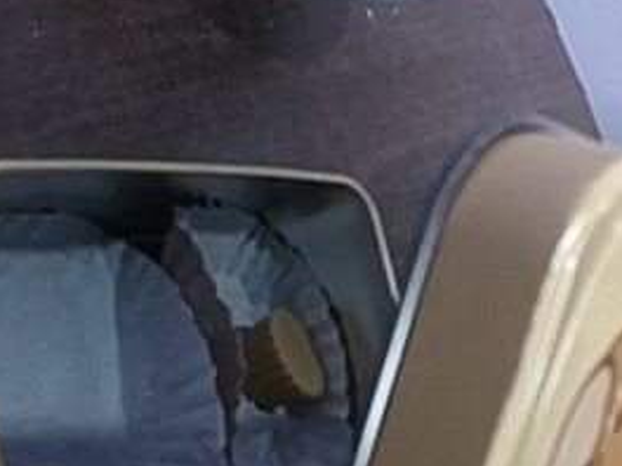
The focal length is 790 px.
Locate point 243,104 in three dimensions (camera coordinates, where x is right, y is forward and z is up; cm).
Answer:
(-2.2, 25.6, 4.2)

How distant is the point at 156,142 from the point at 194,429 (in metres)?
0.08

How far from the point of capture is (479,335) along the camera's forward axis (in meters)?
0.06

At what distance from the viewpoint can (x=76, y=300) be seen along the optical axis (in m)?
0.18

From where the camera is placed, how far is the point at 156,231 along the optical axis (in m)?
0.20

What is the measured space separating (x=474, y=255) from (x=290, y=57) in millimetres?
234

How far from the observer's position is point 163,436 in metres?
0.18

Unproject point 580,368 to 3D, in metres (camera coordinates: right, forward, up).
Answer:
(0.023, 0.063, -0.011)

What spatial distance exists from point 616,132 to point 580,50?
70 millimetres

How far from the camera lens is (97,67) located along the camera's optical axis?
21.5cm

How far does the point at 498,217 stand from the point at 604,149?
1.2 centimetres

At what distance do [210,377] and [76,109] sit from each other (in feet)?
0.26

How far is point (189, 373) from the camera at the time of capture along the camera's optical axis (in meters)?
0.19

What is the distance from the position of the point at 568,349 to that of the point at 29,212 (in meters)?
0.15

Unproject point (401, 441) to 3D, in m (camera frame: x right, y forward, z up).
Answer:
(0.007, 0.063, -0.017)

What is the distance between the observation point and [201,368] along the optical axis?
0.19 m

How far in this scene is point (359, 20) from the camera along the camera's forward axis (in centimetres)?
32.7

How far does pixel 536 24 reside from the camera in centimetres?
50.2
